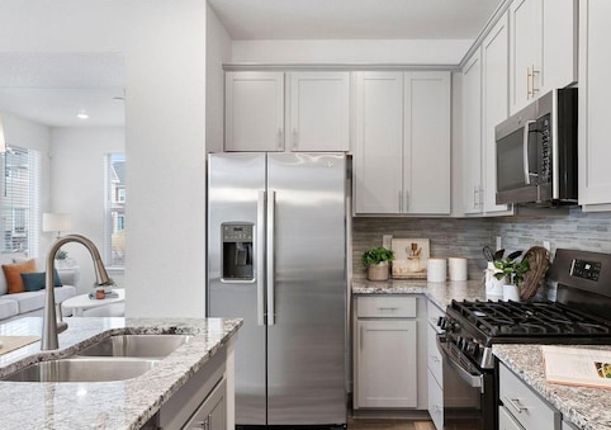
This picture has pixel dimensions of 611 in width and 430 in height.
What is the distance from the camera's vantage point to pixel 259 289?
10.4 feet

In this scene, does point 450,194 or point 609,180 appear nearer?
point 609,180

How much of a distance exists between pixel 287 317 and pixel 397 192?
3.93 feet

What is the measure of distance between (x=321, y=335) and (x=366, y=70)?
185 centimetres

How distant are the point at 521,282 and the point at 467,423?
1.07m

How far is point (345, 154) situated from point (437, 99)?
0.92 meters

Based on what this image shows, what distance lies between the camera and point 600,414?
1.12m

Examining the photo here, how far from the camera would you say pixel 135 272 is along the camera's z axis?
3259mm

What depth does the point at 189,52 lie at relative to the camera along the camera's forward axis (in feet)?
10.7

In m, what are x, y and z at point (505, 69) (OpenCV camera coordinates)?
(1.03, -0.75, 2.64)

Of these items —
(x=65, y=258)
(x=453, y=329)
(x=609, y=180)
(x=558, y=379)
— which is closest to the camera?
(x=558, y=379)

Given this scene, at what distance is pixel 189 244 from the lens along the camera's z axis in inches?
128

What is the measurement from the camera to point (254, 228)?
321 cm

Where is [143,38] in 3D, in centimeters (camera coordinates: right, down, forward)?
(-100, -109, 331)

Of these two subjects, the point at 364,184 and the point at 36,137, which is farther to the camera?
the point at 36,137

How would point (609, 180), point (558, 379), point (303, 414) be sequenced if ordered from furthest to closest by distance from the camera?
point (303, 414) > point (609, 180) > point (558, 379)

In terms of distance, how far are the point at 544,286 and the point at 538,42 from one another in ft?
4.19

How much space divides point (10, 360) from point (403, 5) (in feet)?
9.39

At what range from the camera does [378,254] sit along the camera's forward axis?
3.71 meters

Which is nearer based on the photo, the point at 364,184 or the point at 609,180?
the point at 609,180

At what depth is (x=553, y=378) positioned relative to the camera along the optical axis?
135cm

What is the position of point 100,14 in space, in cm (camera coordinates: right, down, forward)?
(-126, -124, 333)

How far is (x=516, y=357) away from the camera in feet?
5.25
